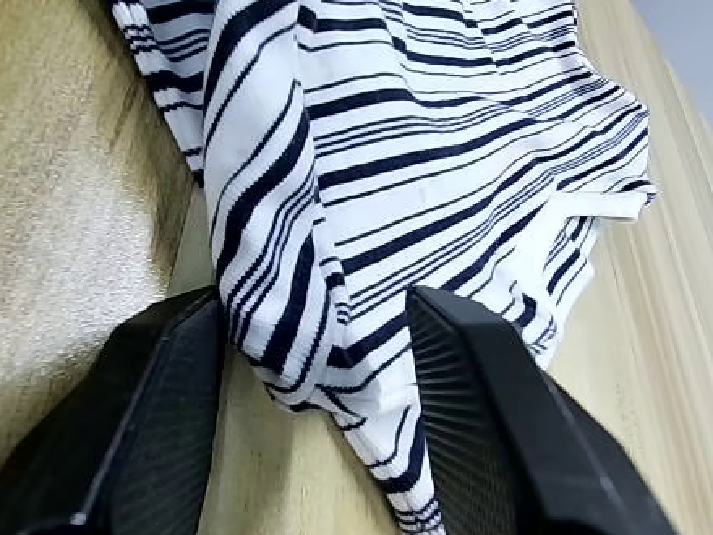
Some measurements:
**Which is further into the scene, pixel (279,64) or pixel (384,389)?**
pixel (384,389)

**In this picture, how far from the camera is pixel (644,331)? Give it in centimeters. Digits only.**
27.3

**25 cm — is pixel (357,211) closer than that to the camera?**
Yes

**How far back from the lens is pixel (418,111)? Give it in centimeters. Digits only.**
15.5

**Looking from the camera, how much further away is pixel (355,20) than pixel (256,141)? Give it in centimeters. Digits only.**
4.0

